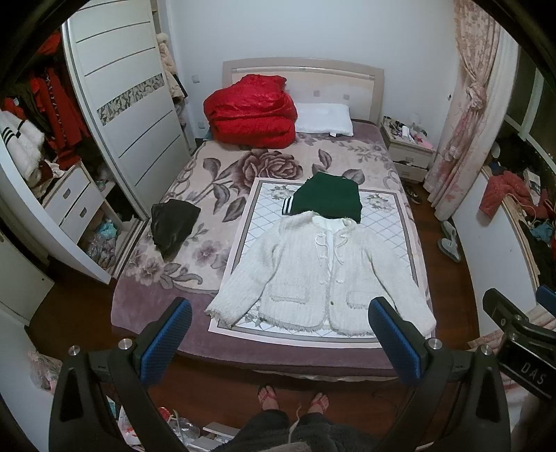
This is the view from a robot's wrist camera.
Q: Is a fluffy white cardigan in the frame? Answer in JSON.
A: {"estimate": true}
Q: quick check: the folded dark green garment or pixel (360, 338) closer to cam? Answer in JSON.
A: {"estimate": "pixel (360, 338)"}
Q: From where the camera stands, is pixel (361, 229) or pixel (444, 306) closer? Answer in JSON.
A: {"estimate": "pixel (361, 229)"}
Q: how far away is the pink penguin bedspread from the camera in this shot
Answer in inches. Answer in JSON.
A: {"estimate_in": null}
Q: Now determine: pixel (306, 65) or pixel (376, 251), which is farther from the camera? Answer in JSON.
A: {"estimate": "pixel (306, 65)"}
